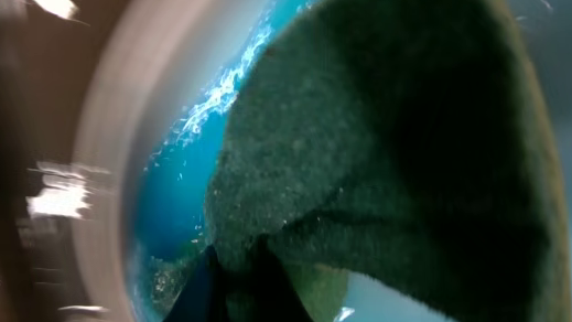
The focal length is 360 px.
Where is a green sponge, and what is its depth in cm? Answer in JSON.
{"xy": [388, 169], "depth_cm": 10.3}
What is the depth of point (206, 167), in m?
0.099
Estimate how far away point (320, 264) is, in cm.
10.5
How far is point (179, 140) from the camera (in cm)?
9.7
